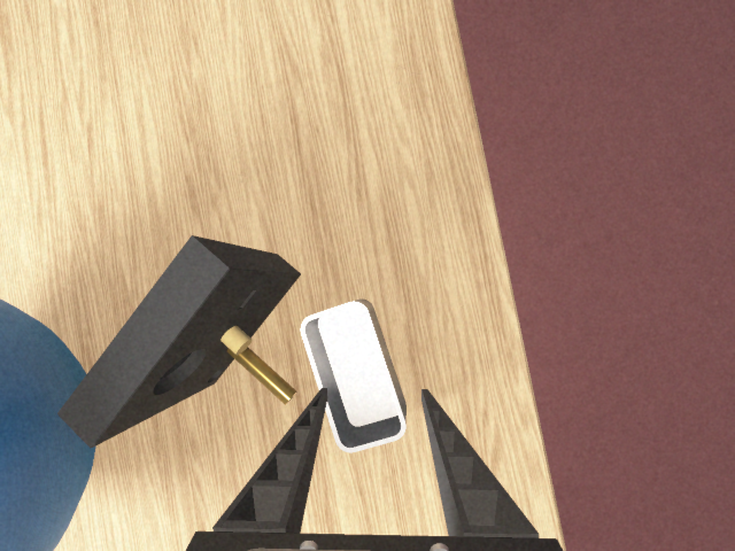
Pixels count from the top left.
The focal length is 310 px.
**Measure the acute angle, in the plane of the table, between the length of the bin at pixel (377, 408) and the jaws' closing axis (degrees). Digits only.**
71

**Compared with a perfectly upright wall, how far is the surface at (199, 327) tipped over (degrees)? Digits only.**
0

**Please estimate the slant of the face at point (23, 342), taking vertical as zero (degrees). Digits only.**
15

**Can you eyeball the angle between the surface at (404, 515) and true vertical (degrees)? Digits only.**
90

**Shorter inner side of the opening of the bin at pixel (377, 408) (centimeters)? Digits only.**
3.8

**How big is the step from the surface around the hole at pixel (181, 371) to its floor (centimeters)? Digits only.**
0.8

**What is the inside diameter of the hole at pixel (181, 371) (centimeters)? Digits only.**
3.0

